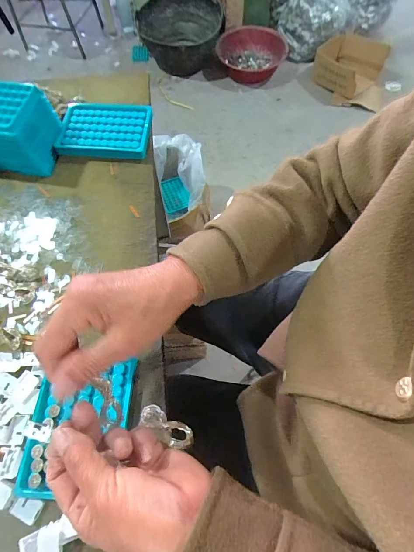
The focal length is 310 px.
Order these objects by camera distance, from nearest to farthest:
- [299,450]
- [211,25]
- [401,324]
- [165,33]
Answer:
1. [401,324]
2. [299,450]
3. [211,25]
4. [165,33]

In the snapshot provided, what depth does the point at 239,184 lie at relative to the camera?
4.476 ft

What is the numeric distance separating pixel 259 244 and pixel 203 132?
53.85 inches

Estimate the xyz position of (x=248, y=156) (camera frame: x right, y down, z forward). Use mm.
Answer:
(187, -537, 1401)

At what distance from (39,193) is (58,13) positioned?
1787mm

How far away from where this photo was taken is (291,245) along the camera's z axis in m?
0.288

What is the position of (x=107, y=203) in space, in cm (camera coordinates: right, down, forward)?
(-13.8, -10.0, 43.2)

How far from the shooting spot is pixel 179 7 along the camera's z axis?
1.538 metres

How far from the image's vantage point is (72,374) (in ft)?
0.701

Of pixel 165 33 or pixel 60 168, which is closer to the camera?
pixel 60 168

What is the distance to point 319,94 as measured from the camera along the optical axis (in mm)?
1536

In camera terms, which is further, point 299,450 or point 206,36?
point 206,36

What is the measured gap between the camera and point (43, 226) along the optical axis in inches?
16.24

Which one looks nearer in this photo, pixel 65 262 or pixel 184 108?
pixel 65 262

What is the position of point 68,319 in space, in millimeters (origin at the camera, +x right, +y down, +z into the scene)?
(-94, 30, 213)

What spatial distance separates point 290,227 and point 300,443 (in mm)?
230

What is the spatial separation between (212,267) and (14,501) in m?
0.281

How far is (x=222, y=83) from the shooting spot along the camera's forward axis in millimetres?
1597

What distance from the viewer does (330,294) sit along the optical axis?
26.5 centimetres

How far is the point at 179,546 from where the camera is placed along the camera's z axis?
18.0 cm

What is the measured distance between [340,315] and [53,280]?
1.064ft

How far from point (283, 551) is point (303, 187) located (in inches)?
10.69

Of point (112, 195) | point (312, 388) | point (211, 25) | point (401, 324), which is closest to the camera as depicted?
point (401, 324)
